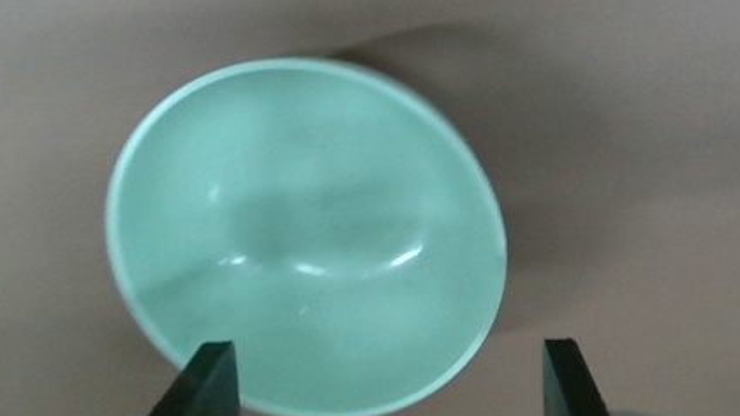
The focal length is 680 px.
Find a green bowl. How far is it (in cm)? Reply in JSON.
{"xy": [303, 217], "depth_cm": 27.7}
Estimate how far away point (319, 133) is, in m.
0.263
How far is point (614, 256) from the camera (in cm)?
27.3
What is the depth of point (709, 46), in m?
0.242
